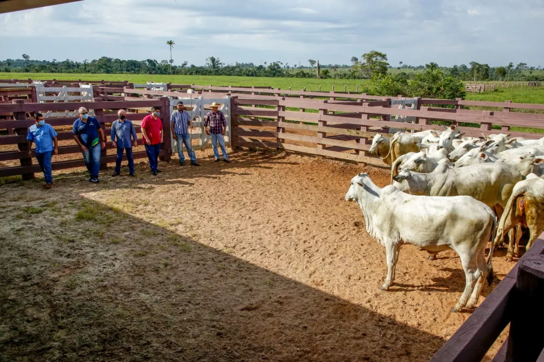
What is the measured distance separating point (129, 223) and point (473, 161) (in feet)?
21.4

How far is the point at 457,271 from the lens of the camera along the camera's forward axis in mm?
6035

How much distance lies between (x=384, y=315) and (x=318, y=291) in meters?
0.93

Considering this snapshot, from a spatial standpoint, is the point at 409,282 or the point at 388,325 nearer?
the point at 388,325

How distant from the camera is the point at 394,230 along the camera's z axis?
5.38 m

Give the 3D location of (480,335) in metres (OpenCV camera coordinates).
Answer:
(0.76, 0.56, 1.46)

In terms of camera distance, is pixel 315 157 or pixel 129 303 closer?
pixel 129 303

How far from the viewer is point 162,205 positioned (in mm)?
8781

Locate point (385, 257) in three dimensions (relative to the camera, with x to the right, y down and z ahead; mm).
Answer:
(1831, 1240, 6523)

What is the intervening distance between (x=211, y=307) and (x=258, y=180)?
6.19 metres

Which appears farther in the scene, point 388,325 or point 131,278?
point 131,278

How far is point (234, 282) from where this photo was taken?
223 inches

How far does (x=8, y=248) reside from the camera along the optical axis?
6398mm

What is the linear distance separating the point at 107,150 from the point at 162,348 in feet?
36.5

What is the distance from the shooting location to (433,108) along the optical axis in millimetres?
12305

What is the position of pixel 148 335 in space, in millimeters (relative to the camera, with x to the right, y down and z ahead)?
(-1353, 1683, 4398)

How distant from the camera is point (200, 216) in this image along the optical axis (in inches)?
323

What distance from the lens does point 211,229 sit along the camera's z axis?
7590 millimetres

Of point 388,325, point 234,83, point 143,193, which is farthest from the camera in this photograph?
point 234,83

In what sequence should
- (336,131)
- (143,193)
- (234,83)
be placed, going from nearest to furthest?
(143,193)
(336,131)
(234,83)

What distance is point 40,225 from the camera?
734cm

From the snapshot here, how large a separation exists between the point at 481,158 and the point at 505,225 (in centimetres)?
171

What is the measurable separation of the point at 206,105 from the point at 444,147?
36.4 ft
